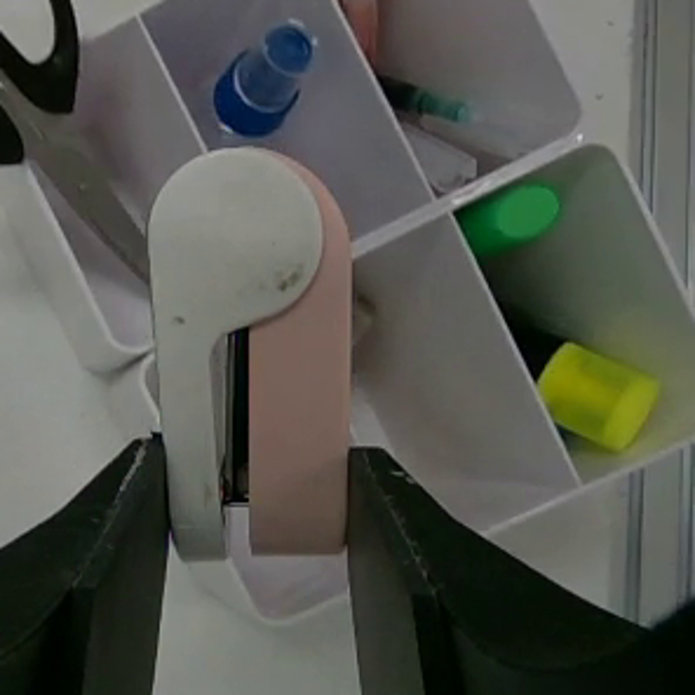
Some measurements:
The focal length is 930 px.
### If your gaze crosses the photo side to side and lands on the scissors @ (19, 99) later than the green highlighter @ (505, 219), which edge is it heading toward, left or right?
left

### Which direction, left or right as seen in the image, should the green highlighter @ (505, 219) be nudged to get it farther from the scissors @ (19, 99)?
right

